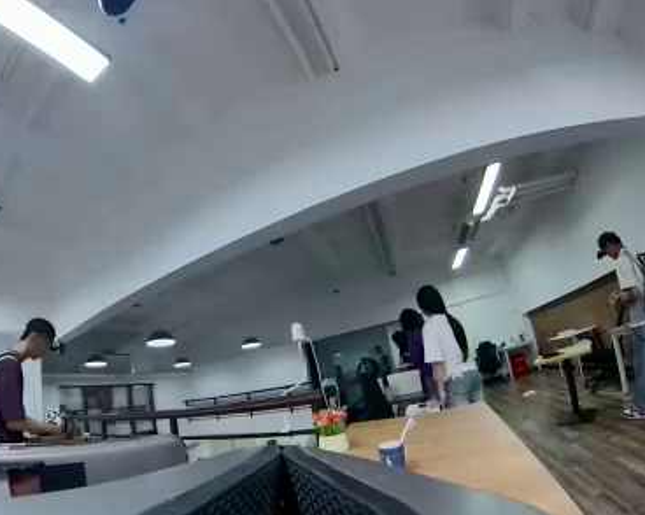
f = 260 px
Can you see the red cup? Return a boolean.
false
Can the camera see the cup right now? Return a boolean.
true
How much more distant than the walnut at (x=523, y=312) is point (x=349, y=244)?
I don't see the walnut anywhere in the frame.
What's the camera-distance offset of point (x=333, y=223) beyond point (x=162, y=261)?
by 2.26 metres
